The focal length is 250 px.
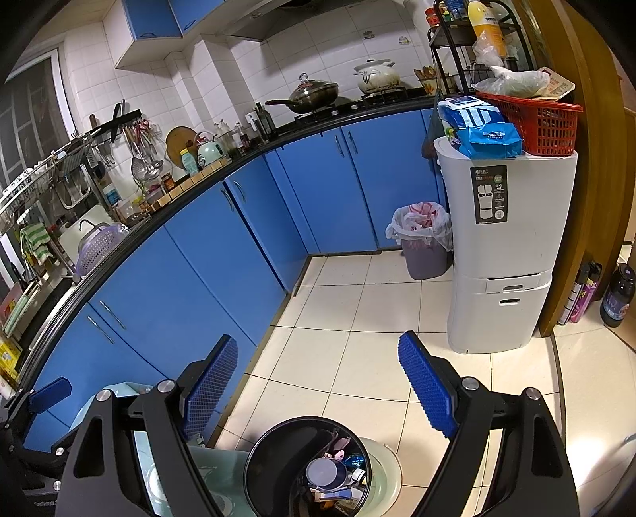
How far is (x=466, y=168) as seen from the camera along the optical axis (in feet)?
1.237

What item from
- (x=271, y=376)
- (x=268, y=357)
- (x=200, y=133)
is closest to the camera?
(x=271, y=376)

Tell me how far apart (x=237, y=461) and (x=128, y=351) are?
484 millimetres

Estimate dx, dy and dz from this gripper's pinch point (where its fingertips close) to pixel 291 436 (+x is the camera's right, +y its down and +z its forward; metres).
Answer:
(-0.050, 0.274, 0.252)

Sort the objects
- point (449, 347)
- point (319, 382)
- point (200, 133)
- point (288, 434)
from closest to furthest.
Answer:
point (288, 434), point (449, 347), point (319, 382), point (200, 133)

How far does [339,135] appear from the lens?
1.005m

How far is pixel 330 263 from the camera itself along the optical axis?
1.507m

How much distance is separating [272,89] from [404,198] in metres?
1.218

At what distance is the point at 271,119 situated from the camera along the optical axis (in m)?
1.511

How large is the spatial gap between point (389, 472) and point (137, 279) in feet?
2.867

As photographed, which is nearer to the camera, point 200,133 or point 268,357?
point 268,357

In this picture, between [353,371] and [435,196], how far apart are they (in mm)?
882

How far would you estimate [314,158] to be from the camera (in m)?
1.124

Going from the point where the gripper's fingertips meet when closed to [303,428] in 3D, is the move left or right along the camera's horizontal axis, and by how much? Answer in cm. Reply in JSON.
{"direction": "left", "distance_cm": 2.6}

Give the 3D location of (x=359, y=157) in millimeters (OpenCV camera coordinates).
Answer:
(196, -532, 1049)

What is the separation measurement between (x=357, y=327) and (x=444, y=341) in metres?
0.392

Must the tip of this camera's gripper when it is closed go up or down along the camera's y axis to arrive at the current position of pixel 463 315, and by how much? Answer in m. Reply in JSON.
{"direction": "down", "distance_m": 0.107}

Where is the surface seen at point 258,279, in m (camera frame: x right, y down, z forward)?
(-0.285, 0.043, 1.148)

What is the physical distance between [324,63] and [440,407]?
5.793ft

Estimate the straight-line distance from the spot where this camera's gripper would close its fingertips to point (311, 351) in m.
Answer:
0.967

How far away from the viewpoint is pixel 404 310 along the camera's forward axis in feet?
3.386

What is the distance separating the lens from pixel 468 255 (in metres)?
0.528

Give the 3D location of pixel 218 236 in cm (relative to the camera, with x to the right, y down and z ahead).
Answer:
(-40.8, -13.9, 93.6)

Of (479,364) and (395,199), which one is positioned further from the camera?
(395,199)

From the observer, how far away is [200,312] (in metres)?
0.840

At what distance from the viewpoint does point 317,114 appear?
1.172 metres

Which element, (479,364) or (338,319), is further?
(338,319)
